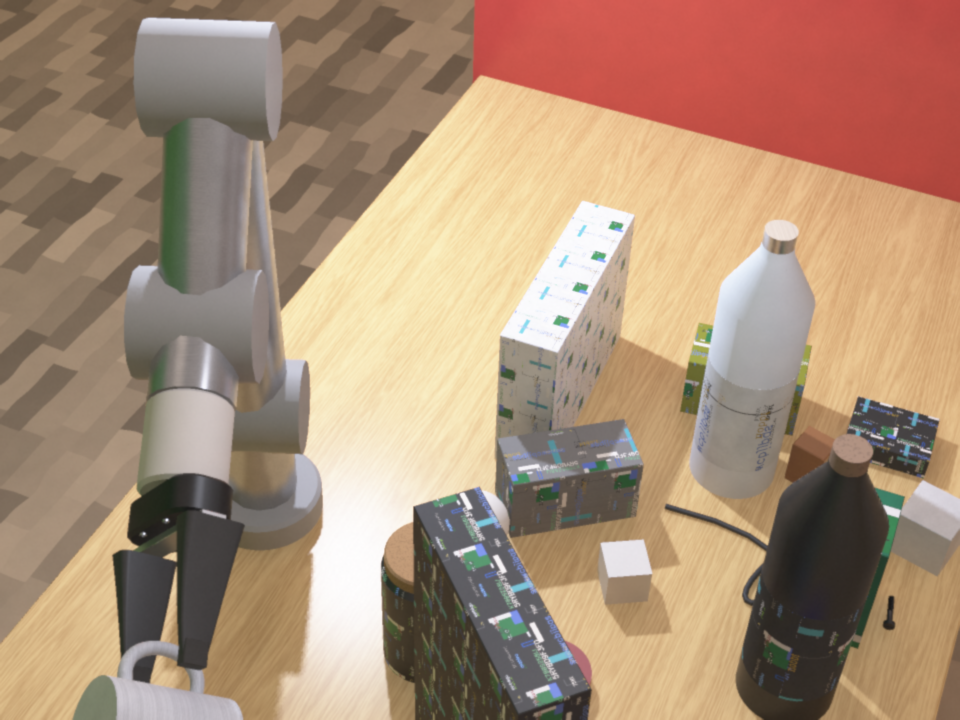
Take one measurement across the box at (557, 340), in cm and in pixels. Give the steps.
Actual size ≈ 26.9 cm
Endpoints: (507, 436), (624, 212)
Apparent size = √((624 - 507)² + (436 - 212)²) = 253 px
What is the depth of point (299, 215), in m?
3.085
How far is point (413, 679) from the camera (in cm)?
130.1
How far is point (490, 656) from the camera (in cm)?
97.3
